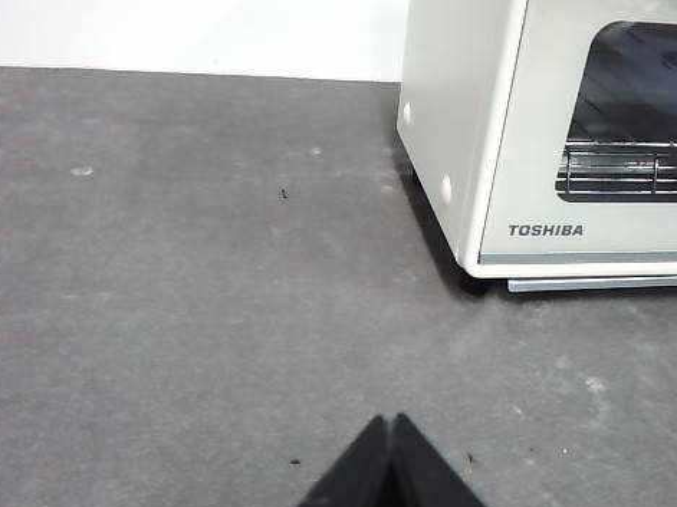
camera-to-point at (x=55, y=183) distance:
474mm
distant one of the point at (x=56, y=94), the point at (x=413, y=273):
The point at (x=56, y=94)
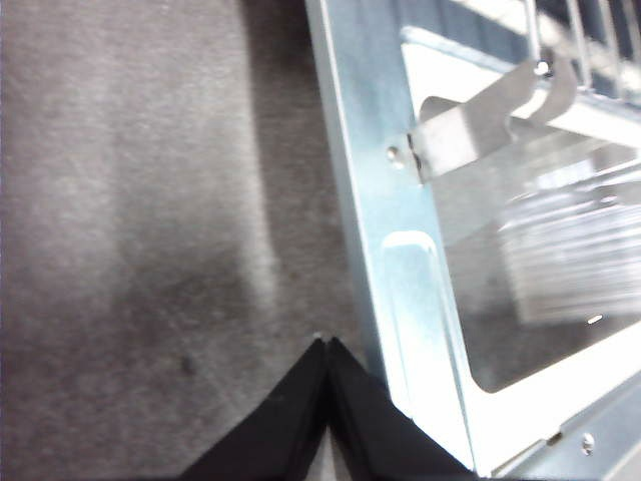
camera-to-table at (x=129, y=199) distance:
123mm
distant one of the point at (x=228, y=303), the point at (x=467, y=445):
The point at (x=228, y=303)
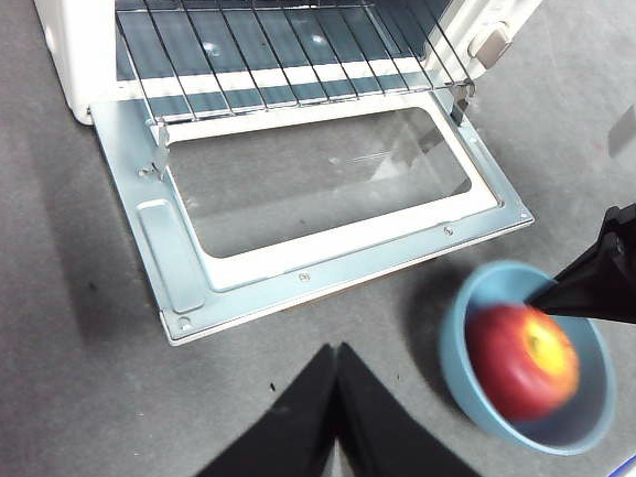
camera-to-bowl at (x=470, y=388) distance:
298mm
distant one of the point at (x=262, y=83), the point at (x=279, y=2):
The point at (x=279, y=2)
